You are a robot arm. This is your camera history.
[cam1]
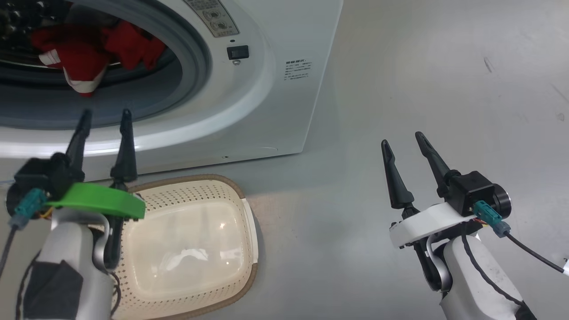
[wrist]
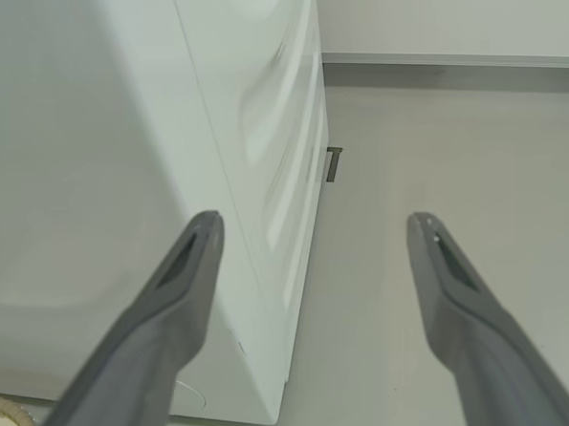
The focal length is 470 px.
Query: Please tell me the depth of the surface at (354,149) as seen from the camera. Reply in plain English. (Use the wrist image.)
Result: Close to 0.70 m.
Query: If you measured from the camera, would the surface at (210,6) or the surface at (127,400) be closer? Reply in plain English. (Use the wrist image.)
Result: Going with the surface at (127,400).
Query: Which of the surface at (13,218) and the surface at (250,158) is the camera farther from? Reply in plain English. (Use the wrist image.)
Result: The surface at (250,158) is more distant.
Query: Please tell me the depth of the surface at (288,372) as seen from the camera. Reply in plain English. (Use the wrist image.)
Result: Estimated at 0.46 m.
